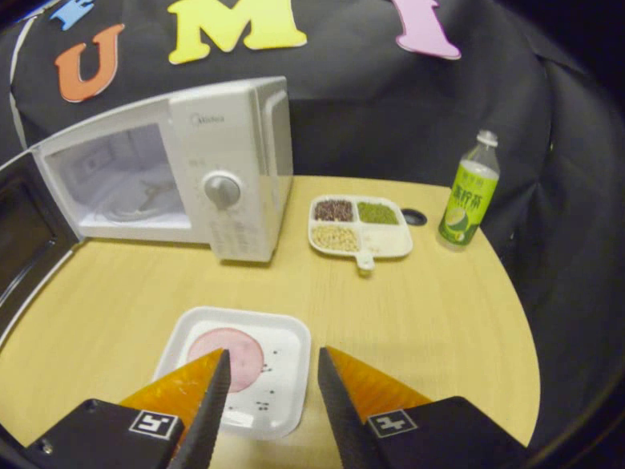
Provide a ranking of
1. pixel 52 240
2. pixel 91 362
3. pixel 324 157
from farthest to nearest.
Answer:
pixel 324 157, pixel 52 240, pixel 91 362

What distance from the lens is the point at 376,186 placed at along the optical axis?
52.5cm

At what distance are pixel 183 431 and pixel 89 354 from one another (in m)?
0.279

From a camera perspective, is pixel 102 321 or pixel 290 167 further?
pixel 290 167

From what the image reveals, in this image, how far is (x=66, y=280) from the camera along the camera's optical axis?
0.913 ft

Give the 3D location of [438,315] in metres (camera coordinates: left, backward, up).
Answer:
(-0.160, -0.275, -0.107)

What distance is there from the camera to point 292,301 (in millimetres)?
294

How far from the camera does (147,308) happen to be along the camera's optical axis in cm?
26.4

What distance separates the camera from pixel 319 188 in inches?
20.20

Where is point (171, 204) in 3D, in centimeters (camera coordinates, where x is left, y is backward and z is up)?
(23.5, -38.5, 6.1)

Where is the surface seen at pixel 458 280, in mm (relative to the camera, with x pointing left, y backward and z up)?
(-213, -320, -67)

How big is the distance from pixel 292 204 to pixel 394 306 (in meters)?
0.272

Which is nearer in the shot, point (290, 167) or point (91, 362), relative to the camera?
point (91, 362)

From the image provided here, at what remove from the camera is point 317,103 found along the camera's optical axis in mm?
542

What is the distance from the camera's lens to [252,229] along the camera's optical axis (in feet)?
0.972

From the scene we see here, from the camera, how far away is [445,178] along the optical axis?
0.637m

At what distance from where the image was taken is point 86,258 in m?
0.325

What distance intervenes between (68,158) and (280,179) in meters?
0.398

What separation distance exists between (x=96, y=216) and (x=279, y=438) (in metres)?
0.505

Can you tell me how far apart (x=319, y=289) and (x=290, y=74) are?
1.794 feet

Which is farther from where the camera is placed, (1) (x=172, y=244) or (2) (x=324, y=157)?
(2) (x=324, y=157)

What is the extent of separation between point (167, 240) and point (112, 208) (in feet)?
0.501

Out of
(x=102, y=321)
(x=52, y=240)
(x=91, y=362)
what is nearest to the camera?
(x=91, y=362)
